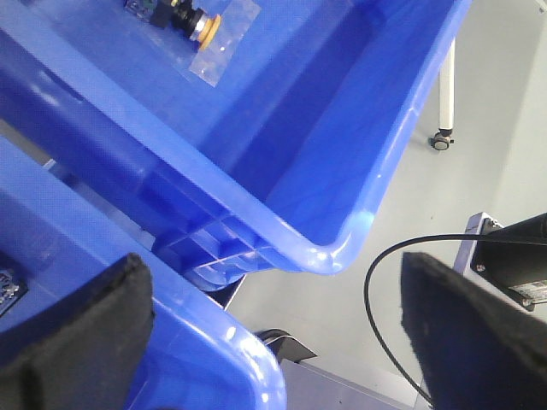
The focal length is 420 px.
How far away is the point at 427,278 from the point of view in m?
0.095

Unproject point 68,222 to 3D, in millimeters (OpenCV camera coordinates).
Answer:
(-80, 14, 164)

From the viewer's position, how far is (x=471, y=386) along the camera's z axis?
0.082m

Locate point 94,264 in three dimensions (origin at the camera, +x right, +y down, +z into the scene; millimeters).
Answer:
(-74, 32, 174)

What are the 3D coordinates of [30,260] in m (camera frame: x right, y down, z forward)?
(-0.137, 0.042, 0.238)

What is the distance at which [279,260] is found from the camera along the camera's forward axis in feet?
0.748

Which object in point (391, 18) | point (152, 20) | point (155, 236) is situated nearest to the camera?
point (155, 236)

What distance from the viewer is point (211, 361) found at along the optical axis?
19.5 cm

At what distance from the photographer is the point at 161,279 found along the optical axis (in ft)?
0.577

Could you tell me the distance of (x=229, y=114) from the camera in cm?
41.9

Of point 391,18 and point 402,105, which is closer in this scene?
point 402,105

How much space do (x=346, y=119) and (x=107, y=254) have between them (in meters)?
0.269

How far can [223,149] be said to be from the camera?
404 millimetres

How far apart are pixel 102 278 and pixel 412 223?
1496 millimetres

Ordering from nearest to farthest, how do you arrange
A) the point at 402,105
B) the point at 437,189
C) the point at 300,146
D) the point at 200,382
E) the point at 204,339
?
the point at 204,339 → the point at 200,382 → the point at 402,105 → the point at 300,146 → the point at 437,189

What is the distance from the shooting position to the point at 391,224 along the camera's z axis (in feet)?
4.742

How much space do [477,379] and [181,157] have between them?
0.150m

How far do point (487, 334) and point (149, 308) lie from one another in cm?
7.4

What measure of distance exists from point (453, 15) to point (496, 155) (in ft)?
5.323

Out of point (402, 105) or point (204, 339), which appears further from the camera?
point (402, 105)

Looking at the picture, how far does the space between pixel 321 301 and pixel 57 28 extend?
997 mm

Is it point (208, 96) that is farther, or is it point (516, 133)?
point (516, 133)

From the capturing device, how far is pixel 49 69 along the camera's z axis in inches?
7.01
